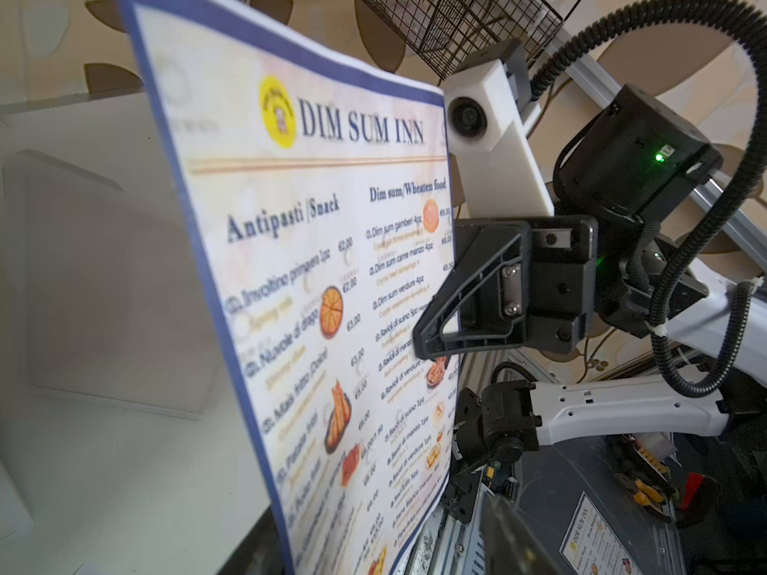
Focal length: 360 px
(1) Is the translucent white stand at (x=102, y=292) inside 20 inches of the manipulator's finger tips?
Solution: Yes
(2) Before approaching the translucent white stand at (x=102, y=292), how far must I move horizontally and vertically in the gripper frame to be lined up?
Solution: Left 9.0 inches / down 1.0 inches
